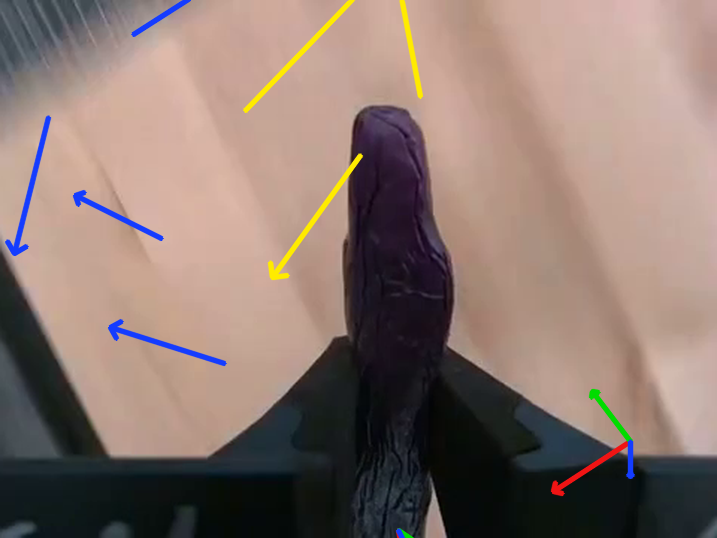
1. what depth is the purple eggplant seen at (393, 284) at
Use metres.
About 0.082 m.
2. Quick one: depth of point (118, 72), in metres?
Its depth is about 0.173 m.
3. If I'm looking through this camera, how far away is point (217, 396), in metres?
The depth is 0.179 m.
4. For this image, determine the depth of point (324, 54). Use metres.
Point (324, 54) sits about 0.161 m away.
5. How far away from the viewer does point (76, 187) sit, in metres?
0.180 m from the camera.
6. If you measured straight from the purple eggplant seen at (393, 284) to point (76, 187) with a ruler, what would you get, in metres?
Around 0.153 m, point to point.
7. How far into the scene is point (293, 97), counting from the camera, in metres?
About 0.164 m.
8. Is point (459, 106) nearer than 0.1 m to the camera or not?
No.
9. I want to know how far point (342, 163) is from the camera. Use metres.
Around 0.164 m.
